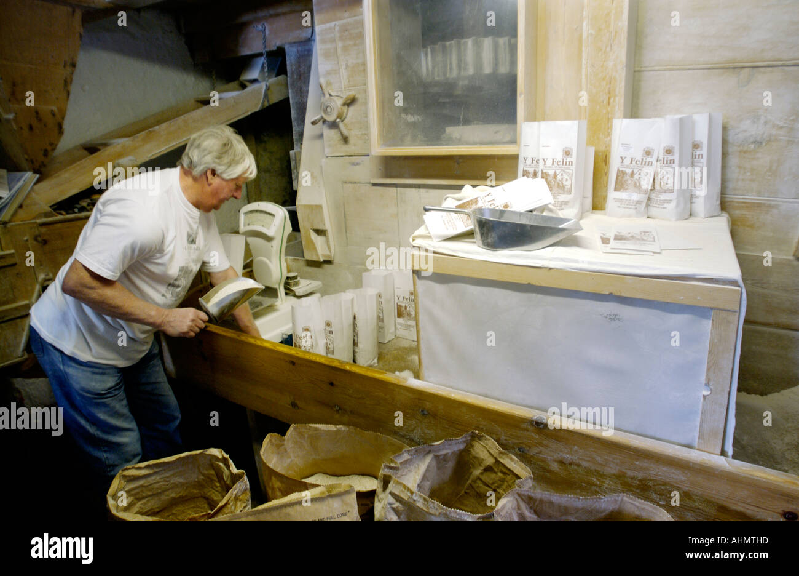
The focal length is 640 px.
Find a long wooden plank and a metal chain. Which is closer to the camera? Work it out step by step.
Long wooden plank: pixel (590, 282), depth ~ 141.4 cm
Metal chain: pixel (263, 63), depth ~ 322.7 cm
Compare the depths: 141.4 < 322.7
Answer: long wooden plank
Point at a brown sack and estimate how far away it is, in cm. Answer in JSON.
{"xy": [572, 506], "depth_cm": 131.3}
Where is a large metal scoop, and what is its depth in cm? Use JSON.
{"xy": [514, 227], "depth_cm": 152.4}
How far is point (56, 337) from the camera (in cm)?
191.8
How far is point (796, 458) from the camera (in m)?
1.630
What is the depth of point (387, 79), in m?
2.208
